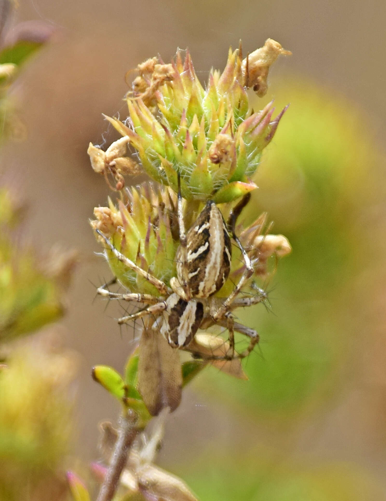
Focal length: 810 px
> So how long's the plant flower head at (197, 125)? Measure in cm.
I'd say 1.3 centimetres.
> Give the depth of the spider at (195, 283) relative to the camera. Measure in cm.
Roughly 4.7 centimetres.
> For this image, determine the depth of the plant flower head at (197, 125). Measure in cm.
Approximately 4.5 centimetres.
